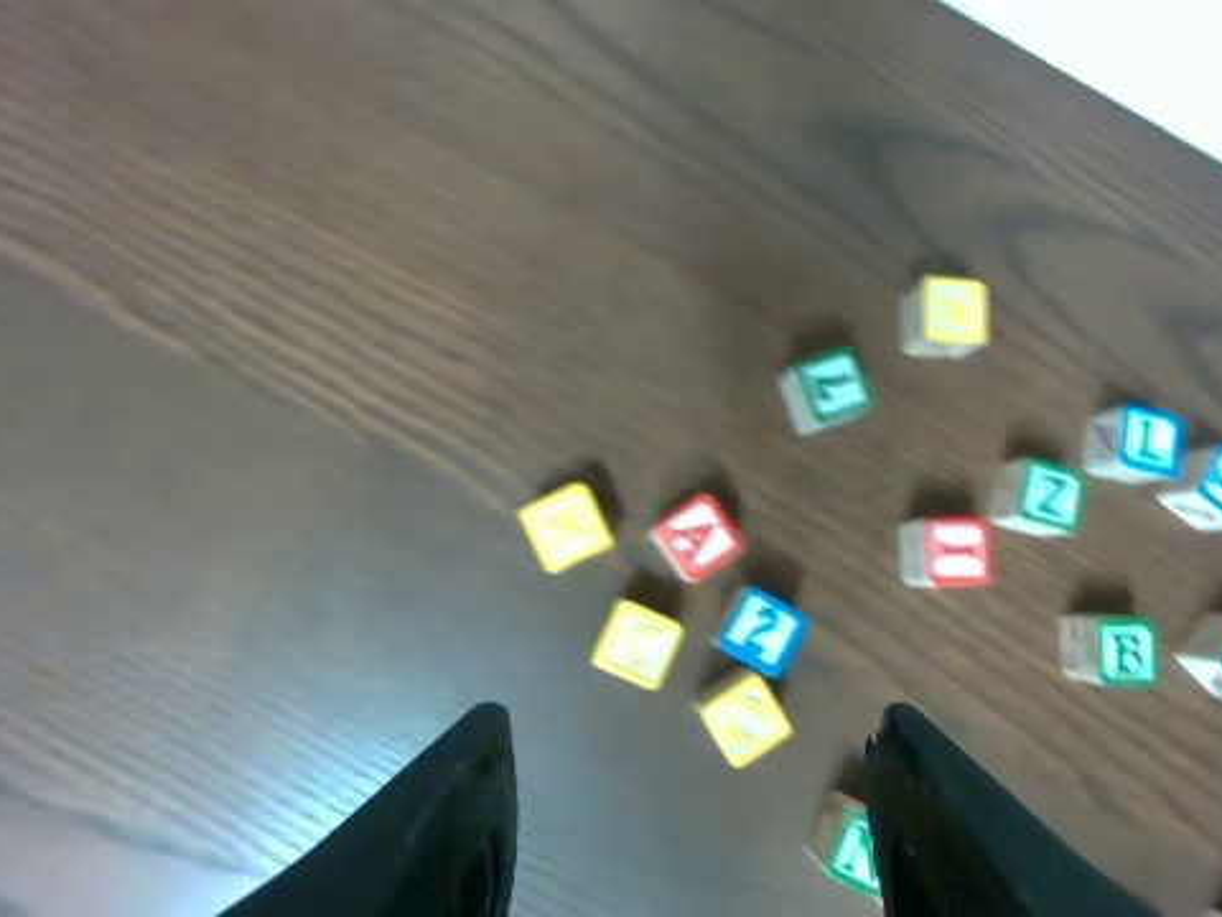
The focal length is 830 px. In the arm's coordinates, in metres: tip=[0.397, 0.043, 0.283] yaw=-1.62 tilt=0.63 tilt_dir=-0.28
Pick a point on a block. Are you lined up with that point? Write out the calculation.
Block: at (739, 709)
Where the gripper would land if it went straight down: (576, 628)
Error right in the image ≈ 0.070 m
Error up in the image ≈ -0.033 m
Image right, in the arm's axes = (cos(yaw), sin(yaw)) = (cos(-1.62), sin(-1.62)) = (-0.049, -0.999)
Image up, in the arm's axes = (-sin(yaw), cos(yaw)) = (0.999, -0.049)
Move = error right × image right + error up × image up = 0.070 × (-0.049, -0.999) + (-0.033) × (0.999, -0.049) = (-0.036, -0.068) m
New position = tip + move = (0.397, 0.043) + (-0.036, -0.068) = (0.361, -0.025) m
Distance to move = √((-0.036)² + (-0.068)²) = 0.077 m
Lined up (within 0.02 m)? 0.077 ≥ 0.02, so no
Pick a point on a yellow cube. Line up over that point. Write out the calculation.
Yellow cube: at (642, 635)
Where the gripper would land if it went straight down: (576, 628)
Error right in the image ≈ 0.027 m
Error up in the image ≈ -0.001 m
Image right, in the arm's axes = (cos(yaw), sin(yaw)) = (cos(-1.62), sin(-1.62)) = (-0.049, -0.999)
Image up, in the arm's axes = (-sin(yaw), cos(yaw)) = (0.999, -0.049)
Move = error right × image right + error up × image up = 0.027 × (-0.049, -0.999) + (-0.001) × (0.999, -0.049) = (-0.002, -0.027) m
New position = tip + move = (0.397, 0.043) + (-0.002, -0.027) = (0.395, 0.016) m
Distance to move = √((-0.002)² + (-0.027)²) = 0.027 m
Lined up before moving (within 0.02 m)? 0.027 ≥ 0.02, so no
